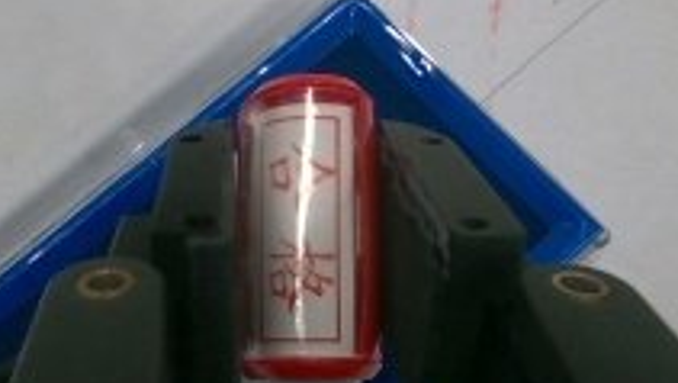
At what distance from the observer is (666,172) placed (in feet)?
0.61

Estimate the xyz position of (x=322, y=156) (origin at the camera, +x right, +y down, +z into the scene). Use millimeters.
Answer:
(-3, -5, 107)

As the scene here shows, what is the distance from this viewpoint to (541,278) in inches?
3.32

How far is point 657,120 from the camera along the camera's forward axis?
0.19 metres

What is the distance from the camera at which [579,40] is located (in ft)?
0.65

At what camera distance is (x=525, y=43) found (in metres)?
0.20

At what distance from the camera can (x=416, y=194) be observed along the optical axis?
0.313 feet

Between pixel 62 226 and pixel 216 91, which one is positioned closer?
pixel 62 226

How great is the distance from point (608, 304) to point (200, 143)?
62 millimetres

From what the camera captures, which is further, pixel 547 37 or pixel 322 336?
pixel 547 37

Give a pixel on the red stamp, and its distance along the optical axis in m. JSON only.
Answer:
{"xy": [310, 233], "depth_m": 0.104}

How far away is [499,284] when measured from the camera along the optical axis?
0.281 feet

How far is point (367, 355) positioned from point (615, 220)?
0.335 feet

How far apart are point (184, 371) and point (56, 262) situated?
79mm

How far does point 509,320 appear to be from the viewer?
8.4 centimetres

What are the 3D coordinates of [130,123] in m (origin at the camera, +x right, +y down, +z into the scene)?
(-0.055, -0.018, 0.179)

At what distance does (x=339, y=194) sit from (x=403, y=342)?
24 millimetres
